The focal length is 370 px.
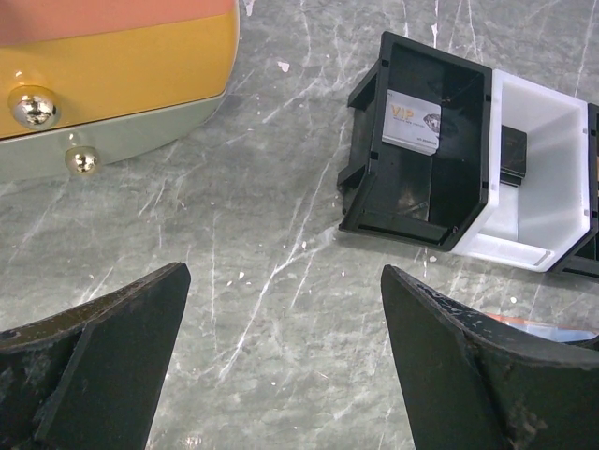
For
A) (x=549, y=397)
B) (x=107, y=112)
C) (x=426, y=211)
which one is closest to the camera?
(x=549, y=397)

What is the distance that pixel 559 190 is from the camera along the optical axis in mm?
389

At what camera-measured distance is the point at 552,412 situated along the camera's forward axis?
5.6 centimetres

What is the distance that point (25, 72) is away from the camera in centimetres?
17.5

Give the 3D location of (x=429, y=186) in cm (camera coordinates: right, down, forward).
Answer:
(14.5, -4.6, 40.8)

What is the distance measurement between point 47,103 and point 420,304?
0.205 metres

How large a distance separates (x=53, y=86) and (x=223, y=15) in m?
0.097

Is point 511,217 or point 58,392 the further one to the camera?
point 511,217

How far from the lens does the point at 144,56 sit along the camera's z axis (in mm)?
193

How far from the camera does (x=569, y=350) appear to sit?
0.221ft

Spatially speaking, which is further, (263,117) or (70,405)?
(263,117)

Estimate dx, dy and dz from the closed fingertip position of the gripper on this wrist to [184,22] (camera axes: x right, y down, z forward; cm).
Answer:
(-5.8, -12.1, 3.3)

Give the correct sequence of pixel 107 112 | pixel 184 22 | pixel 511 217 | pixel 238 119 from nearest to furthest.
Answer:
pixel 184 22
pixel 107 112
pixel 238 119
pixel 511 217

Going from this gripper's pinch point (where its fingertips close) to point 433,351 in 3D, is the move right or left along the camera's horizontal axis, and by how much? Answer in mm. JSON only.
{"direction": "right", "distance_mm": 34}

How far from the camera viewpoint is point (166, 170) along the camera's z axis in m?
0.337

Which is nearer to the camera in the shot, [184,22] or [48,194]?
[184,22]

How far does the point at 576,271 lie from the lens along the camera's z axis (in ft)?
1.325

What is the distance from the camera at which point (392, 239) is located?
354mm

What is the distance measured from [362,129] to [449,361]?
0.318m

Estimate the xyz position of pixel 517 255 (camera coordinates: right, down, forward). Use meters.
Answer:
(0.228, 0.029, 0.379)

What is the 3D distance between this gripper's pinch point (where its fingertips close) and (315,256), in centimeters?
21.3

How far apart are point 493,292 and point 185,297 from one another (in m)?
0.374

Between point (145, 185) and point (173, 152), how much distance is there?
0.040 meters

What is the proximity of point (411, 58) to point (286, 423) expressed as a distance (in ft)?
1.175

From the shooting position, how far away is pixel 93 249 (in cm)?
31.1

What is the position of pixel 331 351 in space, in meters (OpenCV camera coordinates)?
(0.032, 0.118, 0.350)

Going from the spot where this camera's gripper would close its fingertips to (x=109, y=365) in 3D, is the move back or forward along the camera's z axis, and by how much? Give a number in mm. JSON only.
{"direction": "back", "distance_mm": 62}
